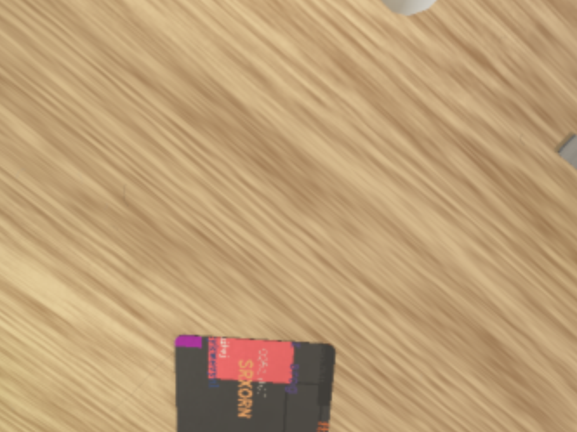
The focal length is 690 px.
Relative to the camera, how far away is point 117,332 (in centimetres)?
22.5

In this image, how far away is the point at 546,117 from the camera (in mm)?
199

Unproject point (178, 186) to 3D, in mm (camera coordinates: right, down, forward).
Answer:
(-33, -9, 209)

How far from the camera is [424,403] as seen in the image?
23.0cm

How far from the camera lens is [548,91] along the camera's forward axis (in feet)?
0.647

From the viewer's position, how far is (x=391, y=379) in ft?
0.746

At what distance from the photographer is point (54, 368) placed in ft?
0.756

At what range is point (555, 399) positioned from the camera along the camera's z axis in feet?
0.747

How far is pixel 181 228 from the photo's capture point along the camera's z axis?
213mm

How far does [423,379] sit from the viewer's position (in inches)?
8.93
